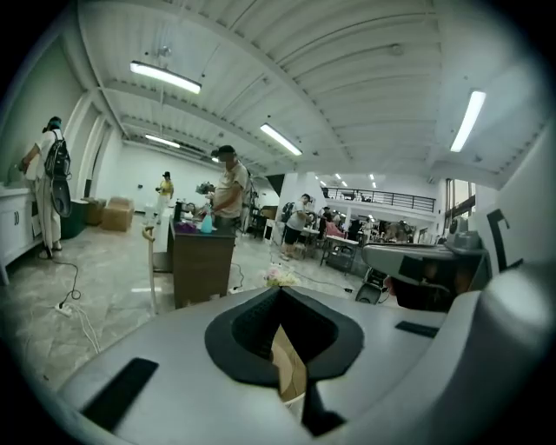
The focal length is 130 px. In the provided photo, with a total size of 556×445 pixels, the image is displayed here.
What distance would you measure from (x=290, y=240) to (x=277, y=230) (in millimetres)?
1029

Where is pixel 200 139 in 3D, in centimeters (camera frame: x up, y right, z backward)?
(254.8, -245.8, -333.2)

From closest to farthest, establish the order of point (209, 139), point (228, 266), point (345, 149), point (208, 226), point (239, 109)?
1. point (208, 226)
2. point (228, 266)
3. point (239, 109)
4. point (345, 149)
5. point (209, 139)

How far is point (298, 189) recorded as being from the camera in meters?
4.159

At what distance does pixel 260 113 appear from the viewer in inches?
81.65

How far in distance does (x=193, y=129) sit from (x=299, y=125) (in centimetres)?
287.3

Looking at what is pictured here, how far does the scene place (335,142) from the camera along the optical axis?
2.254 meters

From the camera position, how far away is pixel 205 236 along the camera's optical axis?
0.860m

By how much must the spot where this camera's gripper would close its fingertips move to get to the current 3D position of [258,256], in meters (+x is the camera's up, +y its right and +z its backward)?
(-0.713, -0.451, -2.617)

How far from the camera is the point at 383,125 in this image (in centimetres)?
153.6

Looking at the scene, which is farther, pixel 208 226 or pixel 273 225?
pixel 273 225

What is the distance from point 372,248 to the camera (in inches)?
4.94

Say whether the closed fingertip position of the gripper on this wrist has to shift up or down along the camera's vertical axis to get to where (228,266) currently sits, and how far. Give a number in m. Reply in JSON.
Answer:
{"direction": "down", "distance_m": 0.340}

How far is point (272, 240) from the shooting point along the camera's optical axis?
3.965 meters

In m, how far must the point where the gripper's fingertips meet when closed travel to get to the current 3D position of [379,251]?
0.099

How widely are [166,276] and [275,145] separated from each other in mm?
3618

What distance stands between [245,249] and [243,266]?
89.5cm

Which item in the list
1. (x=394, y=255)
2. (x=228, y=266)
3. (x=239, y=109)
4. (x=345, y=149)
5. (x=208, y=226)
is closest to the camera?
(x=394, y=255)

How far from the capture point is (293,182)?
4417 mm

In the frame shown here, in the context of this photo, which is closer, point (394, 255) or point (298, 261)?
point (394, 255)

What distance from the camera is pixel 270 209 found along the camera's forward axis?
15.760ft

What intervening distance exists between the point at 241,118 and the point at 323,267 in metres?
3.825

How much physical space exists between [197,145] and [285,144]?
286.1 cm

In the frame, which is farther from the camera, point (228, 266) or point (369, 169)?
point (369, 169)

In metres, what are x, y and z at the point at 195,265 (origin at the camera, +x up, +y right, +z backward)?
(-0.332, -0.627, -0.852)

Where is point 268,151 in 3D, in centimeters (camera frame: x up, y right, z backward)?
(194.4, -28.8, -340.3)

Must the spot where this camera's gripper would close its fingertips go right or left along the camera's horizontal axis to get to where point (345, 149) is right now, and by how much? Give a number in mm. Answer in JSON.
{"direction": "right", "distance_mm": 1516}
